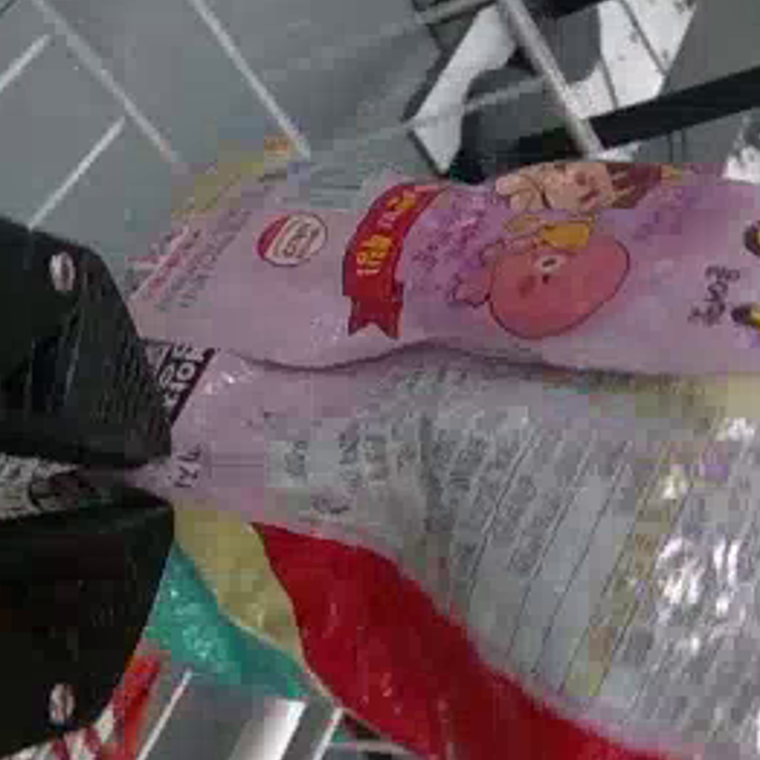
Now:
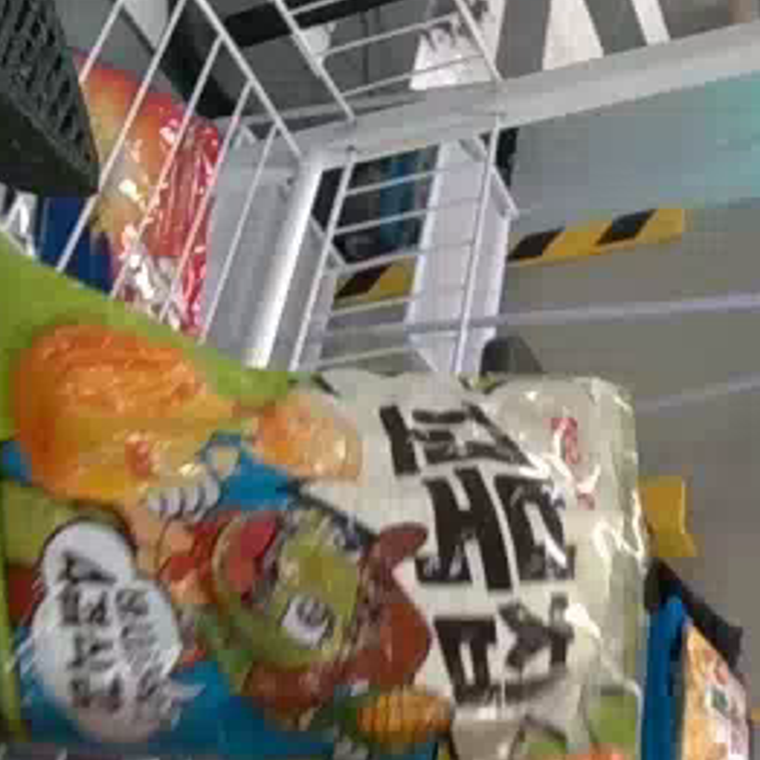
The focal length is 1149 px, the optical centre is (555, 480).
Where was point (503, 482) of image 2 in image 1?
out of view
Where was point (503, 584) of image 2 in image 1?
out of view
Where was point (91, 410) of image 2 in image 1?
out of view
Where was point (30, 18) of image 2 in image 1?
moved
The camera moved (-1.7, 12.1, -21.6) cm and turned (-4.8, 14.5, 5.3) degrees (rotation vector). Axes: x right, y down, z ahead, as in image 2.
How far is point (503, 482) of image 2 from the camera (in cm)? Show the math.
Same point in image 1: out of view, so can't triangulate
Depth ≈ 35.1 cm
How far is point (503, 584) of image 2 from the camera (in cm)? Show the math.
Same point in image 1: out of view, so can't triangulate
Depth ≈ 33.2 cm
